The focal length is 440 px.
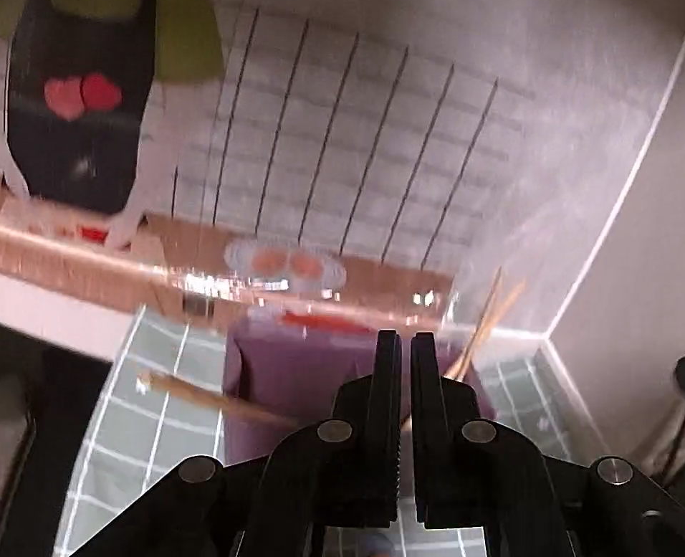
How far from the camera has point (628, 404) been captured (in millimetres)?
343

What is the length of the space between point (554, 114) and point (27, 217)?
53.5cm

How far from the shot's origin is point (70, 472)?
0.881 ft

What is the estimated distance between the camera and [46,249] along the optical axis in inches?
15.31

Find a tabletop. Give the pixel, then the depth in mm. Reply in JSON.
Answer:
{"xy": [164, 431], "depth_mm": 335}

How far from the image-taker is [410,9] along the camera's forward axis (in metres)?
0.291

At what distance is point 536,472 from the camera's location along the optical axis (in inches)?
2.65

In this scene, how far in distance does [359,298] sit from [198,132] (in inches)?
8.74

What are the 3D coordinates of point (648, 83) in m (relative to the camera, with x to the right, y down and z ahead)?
(0.293, -0.184, 0.319)

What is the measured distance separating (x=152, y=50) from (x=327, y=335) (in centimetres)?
26.8

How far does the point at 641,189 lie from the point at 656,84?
11.1 cm

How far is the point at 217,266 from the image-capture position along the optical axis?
0.417 meters

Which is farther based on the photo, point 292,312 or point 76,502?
point 292,312

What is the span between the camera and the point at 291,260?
41.7 centimetres

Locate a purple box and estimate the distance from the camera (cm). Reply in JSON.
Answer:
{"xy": [286, 381], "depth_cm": 33.7}

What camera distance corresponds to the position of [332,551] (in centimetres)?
28.8

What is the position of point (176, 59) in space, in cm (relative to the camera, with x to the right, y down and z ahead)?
(-14.0, -17.0, 30.6)

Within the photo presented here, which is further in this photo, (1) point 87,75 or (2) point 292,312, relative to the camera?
(2) point 292,312

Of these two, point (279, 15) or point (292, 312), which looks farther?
point (292, 312)
